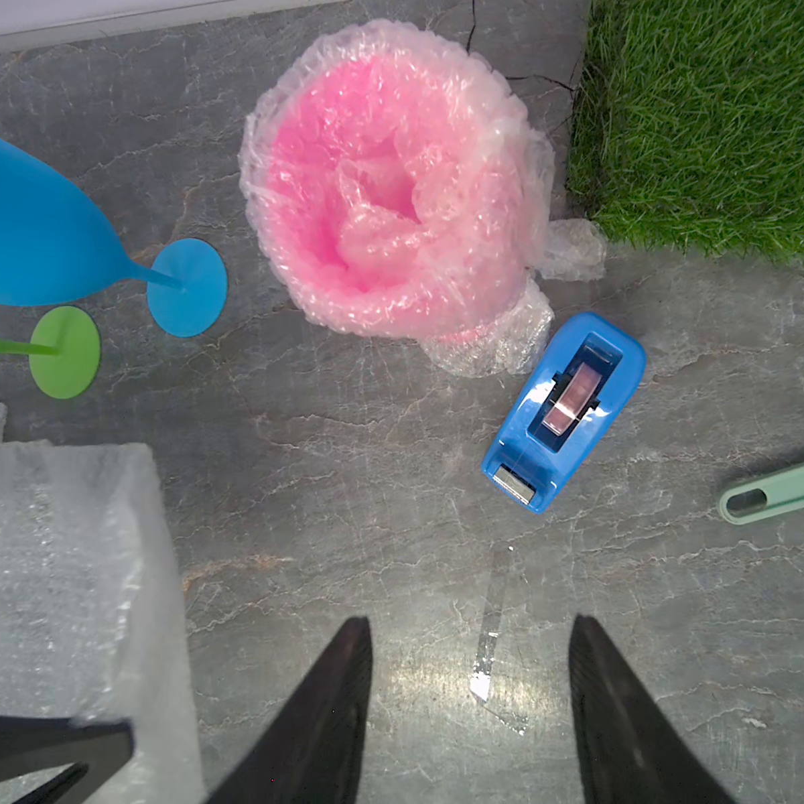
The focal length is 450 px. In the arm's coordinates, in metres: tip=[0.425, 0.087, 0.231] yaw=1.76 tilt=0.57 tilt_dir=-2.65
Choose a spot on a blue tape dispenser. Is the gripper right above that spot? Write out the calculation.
Blue tape dispenser: pixel (585, 380)
Going straight down, the gripper lands at: (522, 507)
Error right in the image ≈ 0.037 m
Error up in the image ≈ 0.068 m
Image right, in the arm's axes = (cos(yaw), sin(yaw)) = (cos(1.76), sin(1.76)) = (-0.188, 0.982)
Image up, in the arm's axes = (-sin(yaw), cos(yaw)) = (-0.982, -0.188)
Move = error right * image right + error up * image up = 0.037 * (-0.188, 0.982) + 0.068 * (-0.982, -0.188) = (-0.074, 0.024) m
Goal = tip + move = (0.425, 0.087) + (-0.074, 0.024) = (0.351, 0.111) m
Length of the move = sqrt((-0.074)^2 + 0.024^2) = 0.078 m
Lined up (within 0.02 m)? 0.078 >= 0.02, so no
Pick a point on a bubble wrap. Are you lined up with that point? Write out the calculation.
Bubble wrap: pixel (397, 169)
Going straight down, the gripper lands at: (522, 507)
Error right in the image ≈ -0.042 m
Error up in the image ≈ 0.139 m
Image right, in the arm's axes = (cos(yaw), sin(yaw)) = (cos(1.76), sin(1.76)) = (-0.188, 0.982)
Image up, in the arm's axes = (-sin(yaw), cos(yaw)) = (-0.982, -0.188)
Move = error right * image right + error up * image up = -0.042 * (-0.188, 0.982) + 0.139 * (-0.982, -0.188) = (-0.129, -0.067) m
Goal = tip + move = (0.425, 0.087) + (-0.129, -0.067) = (0.296, 0.020) m
Length of the move = sqrt((-0.129)^2 + (-0.067)^2) = 0.145 m
Lined up (within 0.02 m)? 0.145 >= 0.02, so no
